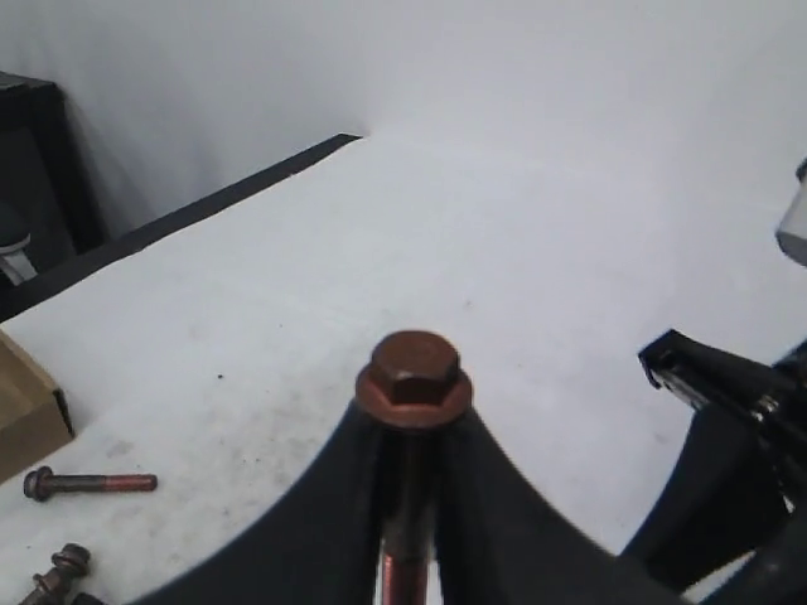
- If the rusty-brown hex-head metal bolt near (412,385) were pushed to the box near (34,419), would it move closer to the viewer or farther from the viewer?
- Farther.
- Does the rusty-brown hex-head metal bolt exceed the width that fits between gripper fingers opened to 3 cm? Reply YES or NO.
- NO.
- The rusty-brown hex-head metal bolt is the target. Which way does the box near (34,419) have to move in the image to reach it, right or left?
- Right.
